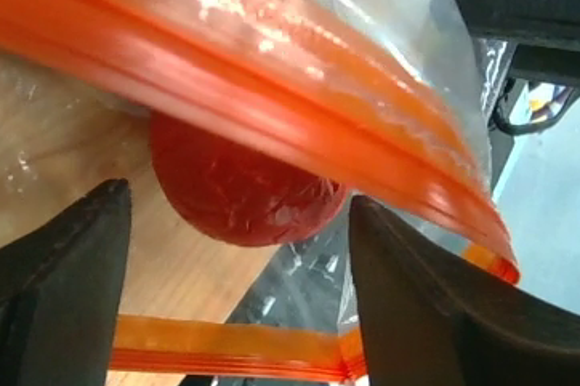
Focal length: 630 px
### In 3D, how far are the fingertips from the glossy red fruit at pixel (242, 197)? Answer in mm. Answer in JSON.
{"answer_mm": 13}

